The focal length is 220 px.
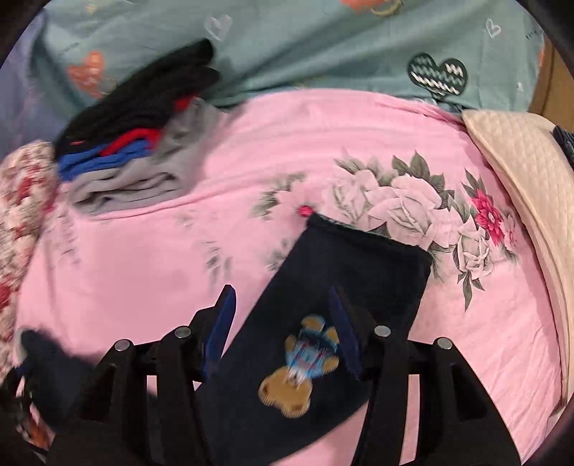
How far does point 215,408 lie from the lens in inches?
5.19

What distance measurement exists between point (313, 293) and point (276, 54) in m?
0.37

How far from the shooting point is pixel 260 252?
20.9 cm

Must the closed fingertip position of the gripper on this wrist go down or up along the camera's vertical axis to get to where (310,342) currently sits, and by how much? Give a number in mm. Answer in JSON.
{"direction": "down", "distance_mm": 46}

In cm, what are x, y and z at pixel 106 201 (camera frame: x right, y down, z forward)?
(-27.3, -5.1, 25.5)

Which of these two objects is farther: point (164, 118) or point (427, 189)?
point (427, 189)

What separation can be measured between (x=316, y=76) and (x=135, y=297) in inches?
17.10

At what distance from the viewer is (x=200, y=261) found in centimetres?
21.0

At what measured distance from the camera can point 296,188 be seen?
24.0cm

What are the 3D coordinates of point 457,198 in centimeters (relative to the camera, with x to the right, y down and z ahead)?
(22.0, -4.6, 21.5)

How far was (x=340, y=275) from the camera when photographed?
0.17 meters

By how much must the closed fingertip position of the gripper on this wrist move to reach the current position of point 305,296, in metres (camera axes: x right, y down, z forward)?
(0.016, 0.013, 0.043)

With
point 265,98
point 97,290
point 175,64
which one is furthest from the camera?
point 265,98

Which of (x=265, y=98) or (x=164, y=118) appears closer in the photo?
(x=164, y=118)

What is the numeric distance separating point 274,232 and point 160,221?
0.14 metres

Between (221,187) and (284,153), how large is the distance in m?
0.09

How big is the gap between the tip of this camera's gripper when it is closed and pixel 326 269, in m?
0.06

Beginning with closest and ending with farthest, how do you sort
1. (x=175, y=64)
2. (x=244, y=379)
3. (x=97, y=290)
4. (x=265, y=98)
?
(x=244, y=379) → (x=175, y=64) → (x=97, y=290) → (x=265, y=98)

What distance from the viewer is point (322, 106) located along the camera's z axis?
288 mm

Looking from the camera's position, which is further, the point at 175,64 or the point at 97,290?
the point at 97,290

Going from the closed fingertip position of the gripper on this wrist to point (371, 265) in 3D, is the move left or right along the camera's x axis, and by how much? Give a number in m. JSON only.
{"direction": "right", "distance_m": 0.071}

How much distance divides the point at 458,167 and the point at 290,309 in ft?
1.00

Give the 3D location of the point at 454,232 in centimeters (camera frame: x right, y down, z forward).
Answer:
(19.2, -0.3, 19.5)

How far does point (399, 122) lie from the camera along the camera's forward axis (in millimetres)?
266

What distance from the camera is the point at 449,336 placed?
0.14 metres

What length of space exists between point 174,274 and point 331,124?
0.883 ft

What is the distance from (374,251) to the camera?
0.570 feet
